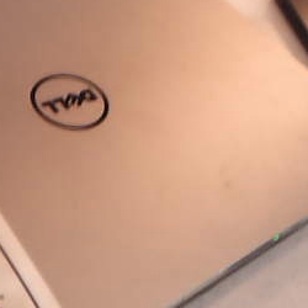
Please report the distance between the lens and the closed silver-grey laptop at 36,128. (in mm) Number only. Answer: 264
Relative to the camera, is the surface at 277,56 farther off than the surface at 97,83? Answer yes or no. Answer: yes
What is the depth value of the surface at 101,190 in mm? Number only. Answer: 251
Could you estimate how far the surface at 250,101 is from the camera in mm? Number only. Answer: 325
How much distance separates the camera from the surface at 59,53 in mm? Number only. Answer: 307
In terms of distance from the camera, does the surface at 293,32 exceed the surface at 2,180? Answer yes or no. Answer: yes
